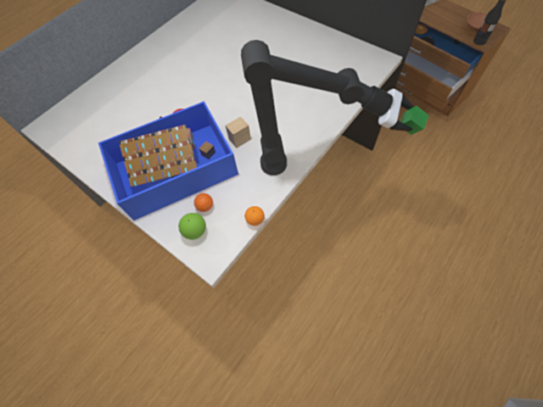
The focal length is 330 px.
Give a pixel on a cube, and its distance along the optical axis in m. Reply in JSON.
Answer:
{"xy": [415, 119], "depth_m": 1.035}

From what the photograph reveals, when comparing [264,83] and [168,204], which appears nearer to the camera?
[264,83]

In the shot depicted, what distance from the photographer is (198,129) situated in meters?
1.25

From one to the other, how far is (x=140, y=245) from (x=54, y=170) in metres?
0.79

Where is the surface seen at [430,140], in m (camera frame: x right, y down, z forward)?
(0.938, -0.373, 1.967)

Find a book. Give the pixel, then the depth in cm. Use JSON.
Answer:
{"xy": [158, 155], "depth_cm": 107.9}

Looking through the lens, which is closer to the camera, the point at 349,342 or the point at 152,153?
the point at 152,153

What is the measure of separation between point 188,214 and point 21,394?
1228 mm

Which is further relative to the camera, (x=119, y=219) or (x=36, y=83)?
(x=119, y=219)

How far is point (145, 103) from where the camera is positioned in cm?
134.3

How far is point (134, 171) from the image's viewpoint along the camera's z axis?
3.532ft

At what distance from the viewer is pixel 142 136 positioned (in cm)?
107.9

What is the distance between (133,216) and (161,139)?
0.871ft

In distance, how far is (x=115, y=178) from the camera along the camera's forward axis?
3.579 feet

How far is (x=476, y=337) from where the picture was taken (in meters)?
1.46

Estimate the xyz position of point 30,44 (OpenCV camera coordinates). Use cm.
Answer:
(-85.6, -56.4, 118.3)

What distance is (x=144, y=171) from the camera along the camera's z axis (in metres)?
1.08

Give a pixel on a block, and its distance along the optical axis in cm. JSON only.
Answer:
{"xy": [238, 132], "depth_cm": 115.6}

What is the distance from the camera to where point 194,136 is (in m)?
1.25

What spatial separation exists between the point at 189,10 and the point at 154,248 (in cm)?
119.8
